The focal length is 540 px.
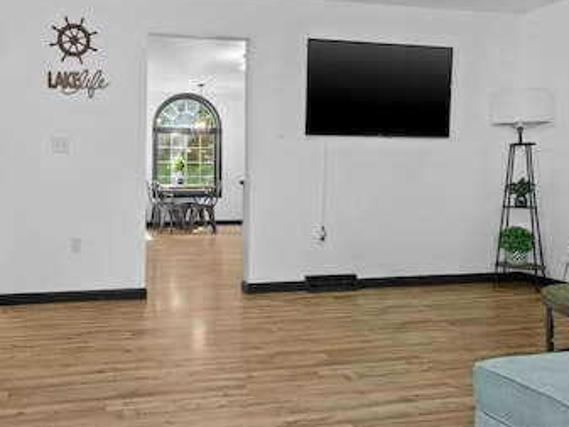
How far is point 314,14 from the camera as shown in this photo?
192 inches

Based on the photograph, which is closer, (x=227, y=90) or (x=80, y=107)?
(x=80, y=107)

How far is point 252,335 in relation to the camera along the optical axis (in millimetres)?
3556

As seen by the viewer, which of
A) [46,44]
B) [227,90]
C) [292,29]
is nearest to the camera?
[46,44]

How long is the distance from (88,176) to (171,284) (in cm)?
135

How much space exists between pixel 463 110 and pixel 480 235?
1.21 metres

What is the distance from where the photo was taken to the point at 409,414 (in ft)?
8.35

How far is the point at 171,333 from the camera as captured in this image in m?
3.48

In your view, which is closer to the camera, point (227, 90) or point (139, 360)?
point (139, 360)

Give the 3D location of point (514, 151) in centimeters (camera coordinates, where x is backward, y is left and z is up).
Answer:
(-563, -214, 61)

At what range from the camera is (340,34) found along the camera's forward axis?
498 cm

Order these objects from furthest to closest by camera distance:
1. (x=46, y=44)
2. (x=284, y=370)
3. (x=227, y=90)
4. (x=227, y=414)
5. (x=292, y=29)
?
1. (x=227, y=90)
2. (x=292, y=29)
3. (x=46, y=44)
4. (x=284, y=370)
5. (x=227, y=414)

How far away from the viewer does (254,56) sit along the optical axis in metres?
4.68

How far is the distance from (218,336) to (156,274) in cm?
213

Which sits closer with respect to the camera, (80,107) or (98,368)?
(98,368)

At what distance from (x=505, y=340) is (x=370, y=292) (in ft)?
4.56

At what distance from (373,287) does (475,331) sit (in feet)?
4.40

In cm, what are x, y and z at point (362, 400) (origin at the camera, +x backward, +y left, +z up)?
(-264, -34, -87)

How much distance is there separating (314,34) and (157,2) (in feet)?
4.70

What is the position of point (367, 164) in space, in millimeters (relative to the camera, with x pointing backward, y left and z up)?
(-5172, -726, 459)

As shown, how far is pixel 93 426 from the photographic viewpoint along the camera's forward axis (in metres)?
2.17

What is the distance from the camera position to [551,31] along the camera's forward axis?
539 cm

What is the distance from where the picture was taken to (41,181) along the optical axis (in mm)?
4039
